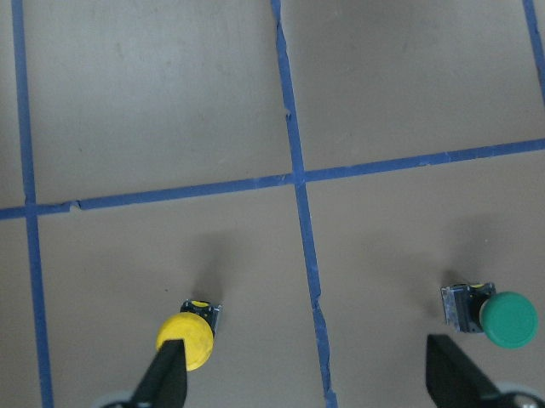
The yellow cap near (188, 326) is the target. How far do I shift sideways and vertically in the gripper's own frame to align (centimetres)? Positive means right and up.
(-7.1, -3.9)
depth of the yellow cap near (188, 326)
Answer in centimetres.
27.3
